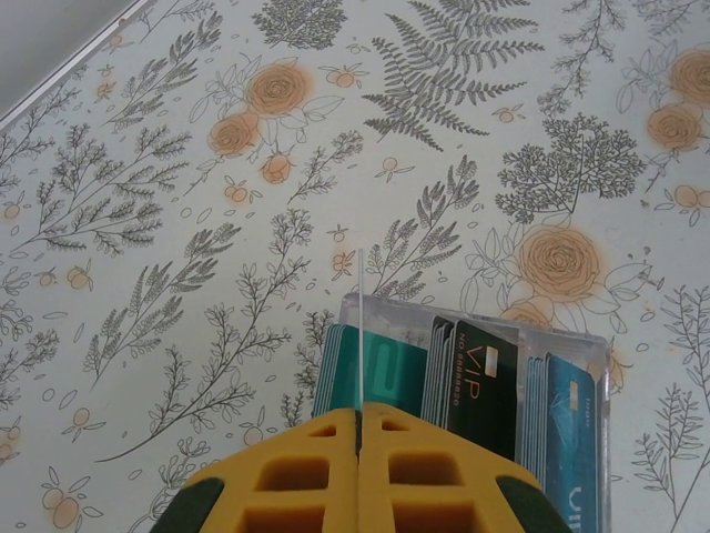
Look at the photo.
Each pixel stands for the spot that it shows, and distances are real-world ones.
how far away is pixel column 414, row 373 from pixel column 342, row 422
Roughly 7.8 centimeters.

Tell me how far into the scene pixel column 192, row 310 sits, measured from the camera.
Roughly 23.1 centimeters.

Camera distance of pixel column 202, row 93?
Roughly 27.8 centimeters.

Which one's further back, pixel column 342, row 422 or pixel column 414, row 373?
Pixel column 414, row 373.

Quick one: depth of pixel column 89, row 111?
Roughly 28.2 centimeters.

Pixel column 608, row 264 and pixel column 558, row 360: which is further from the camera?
Pixel column 608, row 264.

